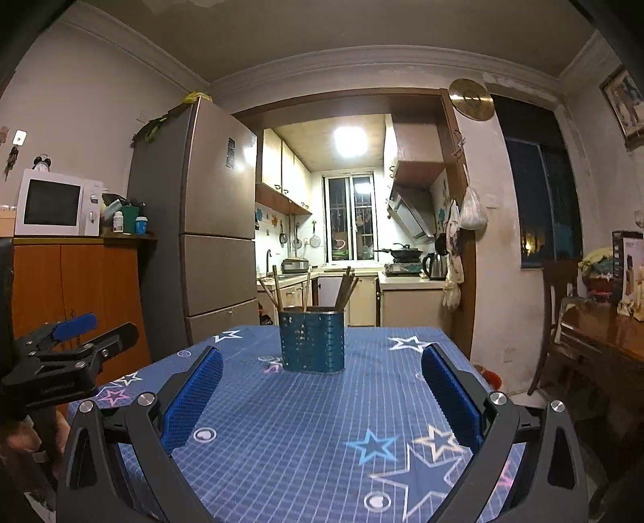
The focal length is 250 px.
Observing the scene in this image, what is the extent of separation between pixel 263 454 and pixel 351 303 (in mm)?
2977

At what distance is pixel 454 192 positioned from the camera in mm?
1397

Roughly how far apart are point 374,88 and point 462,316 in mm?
1630

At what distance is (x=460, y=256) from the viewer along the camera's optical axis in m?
1.37

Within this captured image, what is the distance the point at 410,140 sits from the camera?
5.140 feet

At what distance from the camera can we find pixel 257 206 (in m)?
2.79

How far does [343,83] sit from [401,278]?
5.197 feet

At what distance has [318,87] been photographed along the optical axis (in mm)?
1413

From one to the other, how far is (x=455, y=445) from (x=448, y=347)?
15.75 inches

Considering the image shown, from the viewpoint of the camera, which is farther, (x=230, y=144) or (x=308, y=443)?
(x=230, y=144)

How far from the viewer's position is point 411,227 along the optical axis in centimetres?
260.6

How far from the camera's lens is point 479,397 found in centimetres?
6.8

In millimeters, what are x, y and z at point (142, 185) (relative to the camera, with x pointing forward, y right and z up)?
(1026, -967, 482)

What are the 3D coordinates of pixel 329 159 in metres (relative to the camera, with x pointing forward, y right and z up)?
(3.191, 0.112, 1.584)

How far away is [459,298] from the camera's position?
135.9 centimetres

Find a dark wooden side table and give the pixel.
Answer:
[604,334]

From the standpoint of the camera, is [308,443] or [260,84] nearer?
[308,443]

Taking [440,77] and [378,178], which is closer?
[440,77]
